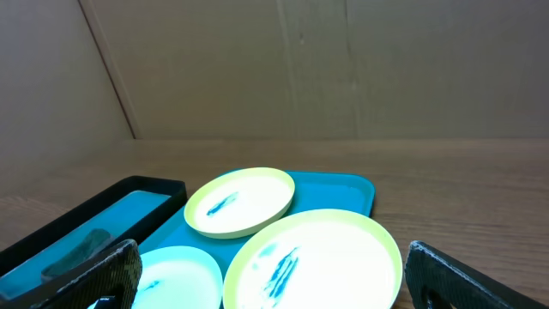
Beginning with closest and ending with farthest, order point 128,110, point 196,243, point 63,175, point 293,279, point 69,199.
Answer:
1. point 293,279
2. point 196,243
3. point 69,199
4. point 63,175
5. point 128,110

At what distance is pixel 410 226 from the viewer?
347 millimetres

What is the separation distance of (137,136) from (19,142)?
0.333 meters

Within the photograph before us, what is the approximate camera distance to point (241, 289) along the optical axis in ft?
0.987

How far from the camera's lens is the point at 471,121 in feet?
1.647

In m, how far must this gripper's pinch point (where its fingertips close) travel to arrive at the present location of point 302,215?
0.279

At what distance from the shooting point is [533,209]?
13.03 inches

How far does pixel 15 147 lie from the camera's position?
78.5 centimetres

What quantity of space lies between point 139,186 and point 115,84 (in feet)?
1.865

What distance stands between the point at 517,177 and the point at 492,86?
0.550ft

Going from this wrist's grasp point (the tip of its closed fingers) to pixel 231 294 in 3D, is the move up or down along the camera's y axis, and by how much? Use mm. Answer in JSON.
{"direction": "down", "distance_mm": 114}

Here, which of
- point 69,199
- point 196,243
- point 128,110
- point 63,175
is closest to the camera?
point 196,243

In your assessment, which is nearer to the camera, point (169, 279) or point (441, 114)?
point (169, 279)

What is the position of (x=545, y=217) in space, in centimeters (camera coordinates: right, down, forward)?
(31.4, 7.3, 31.6)

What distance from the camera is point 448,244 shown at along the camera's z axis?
0.310 metres

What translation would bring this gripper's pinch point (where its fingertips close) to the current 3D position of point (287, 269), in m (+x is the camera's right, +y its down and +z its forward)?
(0.018, 0.096, 0.217)

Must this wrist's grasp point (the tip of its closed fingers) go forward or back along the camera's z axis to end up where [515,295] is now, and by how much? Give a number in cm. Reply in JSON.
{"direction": "back", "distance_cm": 3.5}

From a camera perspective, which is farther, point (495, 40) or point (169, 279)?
point (495, 40)

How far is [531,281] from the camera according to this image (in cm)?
25.4

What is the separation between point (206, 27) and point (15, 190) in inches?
27.42

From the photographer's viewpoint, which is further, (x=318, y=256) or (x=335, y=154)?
(x=335, y=154)

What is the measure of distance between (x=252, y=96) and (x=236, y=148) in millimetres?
140

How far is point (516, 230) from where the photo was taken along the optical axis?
0.307 metres

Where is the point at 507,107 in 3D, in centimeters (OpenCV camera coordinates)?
(40.0, -7.8, 46.9)

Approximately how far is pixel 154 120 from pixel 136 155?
16.2cm

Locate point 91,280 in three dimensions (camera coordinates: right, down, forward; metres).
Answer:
(-0.046, 0.032, 0.070)

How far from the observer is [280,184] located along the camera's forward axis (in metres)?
0.486
